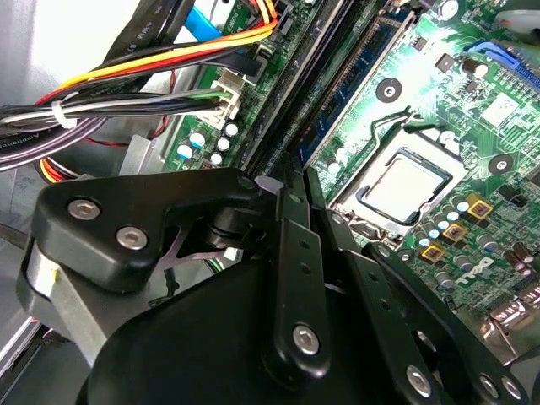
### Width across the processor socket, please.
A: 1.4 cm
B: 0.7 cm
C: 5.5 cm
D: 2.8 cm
C

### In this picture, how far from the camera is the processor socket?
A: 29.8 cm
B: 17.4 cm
B

